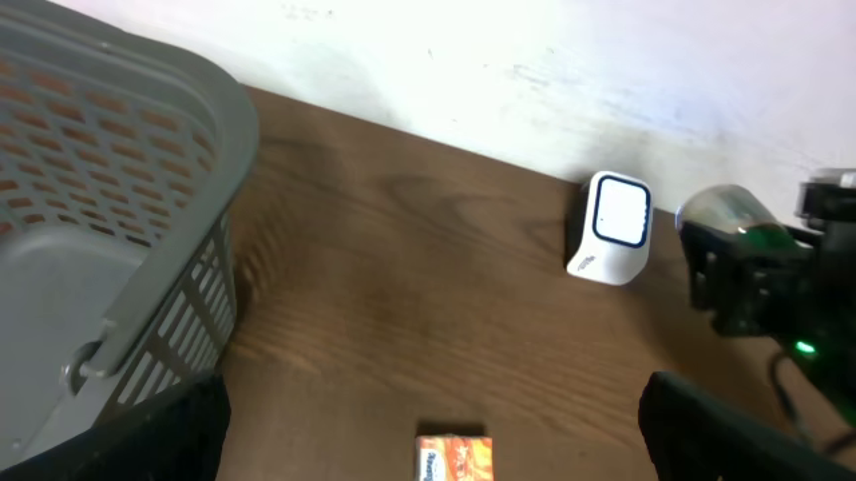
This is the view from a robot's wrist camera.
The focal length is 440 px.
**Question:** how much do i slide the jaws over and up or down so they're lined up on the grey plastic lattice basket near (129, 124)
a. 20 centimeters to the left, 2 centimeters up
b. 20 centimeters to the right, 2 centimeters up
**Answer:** a

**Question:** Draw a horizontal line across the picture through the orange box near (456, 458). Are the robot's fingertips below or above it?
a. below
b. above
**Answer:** b

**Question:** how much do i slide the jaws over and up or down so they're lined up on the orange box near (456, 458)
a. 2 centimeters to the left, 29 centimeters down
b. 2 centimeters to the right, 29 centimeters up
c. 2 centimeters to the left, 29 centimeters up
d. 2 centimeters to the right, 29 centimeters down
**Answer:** d

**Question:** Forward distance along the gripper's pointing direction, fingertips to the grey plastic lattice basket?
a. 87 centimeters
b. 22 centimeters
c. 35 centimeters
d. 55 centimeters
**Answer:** b

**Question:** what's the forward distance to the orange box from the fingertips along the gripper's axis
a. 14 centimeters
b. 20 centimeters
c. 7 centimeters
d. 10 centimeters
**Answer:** b

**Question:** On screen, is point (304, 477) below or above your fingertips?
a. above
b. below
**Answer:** b

